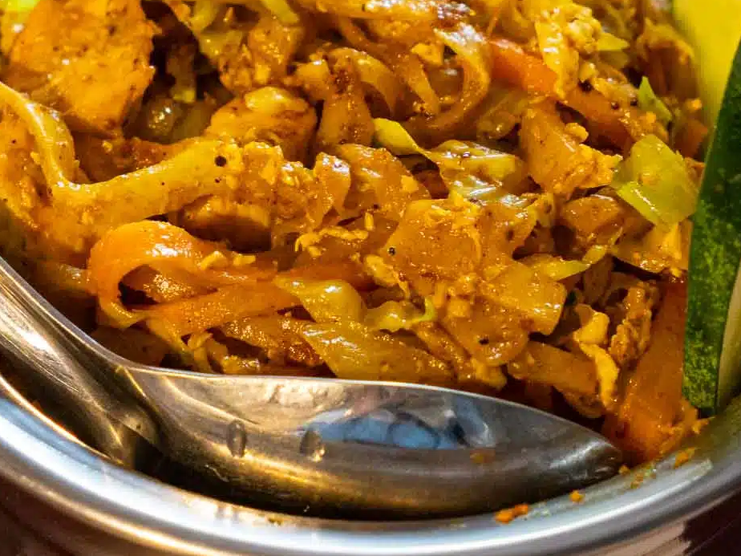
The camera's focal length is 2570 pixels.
Quick one: depth of the carrot strip at (657,382)?
Answer: 31.9cm
Quick one: depth of the surface at (646,20)?
Answer: 35.5cm
Quick one: depth of the surface at (151,310)?
Answer: 32.3cm
Quick one: depth of the surface at (76,140)?
Answer: 33.9cm
Quick one: depth of the surface at (694,4)?
Answer: 35.2cm
Compute the norm of the vector from the surface at (151,310) to the carrot strip at (657,382).
Answer: 6.4cm
How distant is the surface at (76,140) from the surface at (694,4)?
Answer: 8.7cm
